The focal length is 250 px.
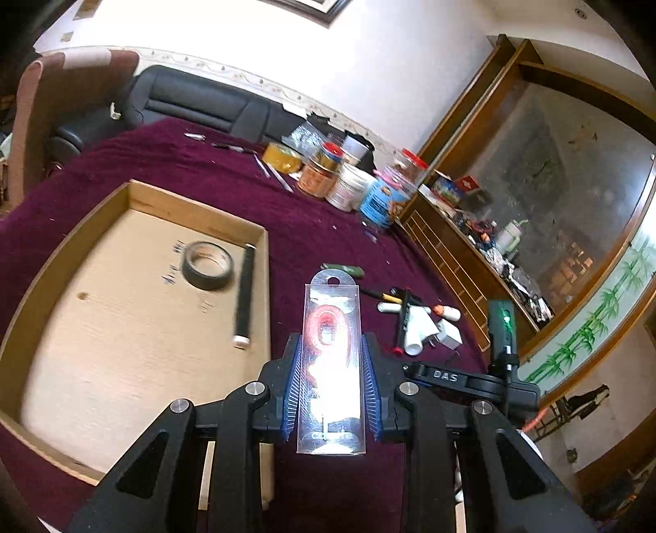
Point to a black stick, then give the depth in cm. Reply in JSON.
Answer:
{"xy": [243, 301], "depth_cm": 24.1}

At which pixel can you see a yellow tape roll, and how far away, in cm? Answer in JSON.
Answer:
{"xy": [283, 158], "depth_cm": 59.9}

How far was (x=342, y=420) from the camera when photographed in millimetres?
91

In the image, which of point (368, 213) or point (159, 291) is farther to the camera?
point (368, 213)

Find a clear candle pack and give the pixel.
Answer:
[331,361]

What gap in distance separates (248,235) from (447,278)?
111.4cm

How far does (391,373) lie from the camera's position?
0.087m

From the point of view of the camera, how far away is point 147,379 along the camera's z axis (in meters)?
0.142

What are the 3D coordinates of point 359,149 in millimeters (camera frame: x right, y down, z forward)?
(84, -355, 634)

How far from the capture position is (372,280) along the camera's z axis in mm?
449

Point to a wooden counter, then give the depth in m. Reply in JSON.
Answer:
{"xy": [471, 254], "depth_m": 1.081}

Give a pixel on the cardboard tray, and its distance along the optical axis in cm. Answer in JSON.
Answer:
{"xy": [122, 311], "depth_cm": 16.2}

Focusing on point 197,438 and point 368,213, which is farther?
point 368,213

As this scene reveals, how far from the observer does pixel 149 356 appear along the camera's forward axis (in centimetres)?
15.5

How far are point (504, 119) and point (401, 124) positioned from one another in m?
0.811

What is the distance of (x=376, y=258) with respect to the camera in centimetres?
53.1

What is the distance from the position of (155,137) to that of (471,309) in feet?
4.297

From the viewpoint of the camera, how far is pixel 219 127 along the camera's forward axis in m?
1.173

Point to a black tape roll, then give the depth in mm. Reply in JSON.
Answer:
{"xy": [208, 264], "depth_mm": 259}

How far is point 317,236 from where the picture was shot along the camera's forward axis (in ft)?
1.490

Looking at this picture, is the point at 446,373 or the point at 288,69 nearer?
the point at 446,373

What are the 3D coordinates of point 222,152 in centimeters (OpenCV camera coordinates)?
(-25.6, -29.7, 51.2)

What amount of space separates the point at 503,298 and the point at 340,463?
1049mm
